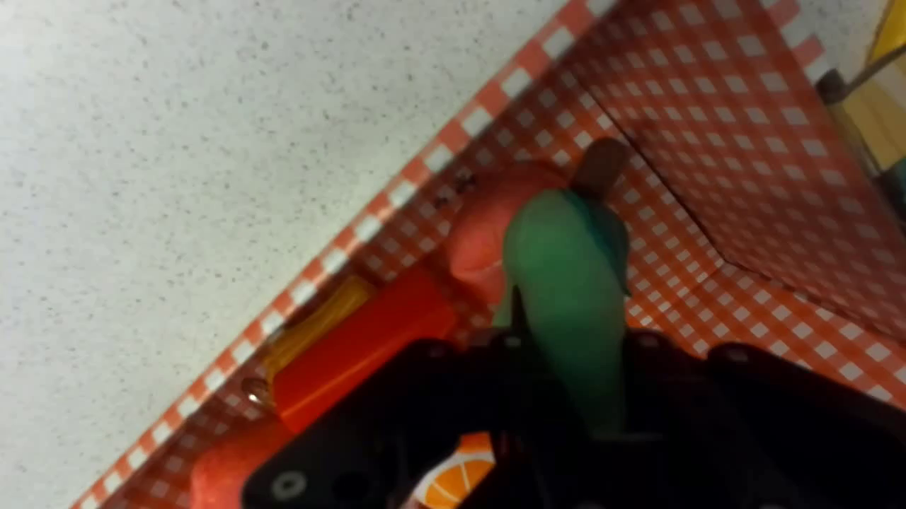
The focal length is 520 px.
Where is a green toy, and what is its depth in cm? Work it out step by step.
Position in the image: (558, 254)
Opposite edges: (499, 308), (624, 313)
Span in pixels = sqrt((624 - 499)^2 + (313 - 308)^2) = 125 px
Physical span: about 3.7 cm
Depth = focal length * physical span / span in pixels = 520 * 3.7 / 125 = 15.4 cm
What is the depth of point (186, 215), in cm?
20.7
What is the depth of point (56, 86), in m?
0.181
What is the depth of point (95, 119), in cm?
18.7
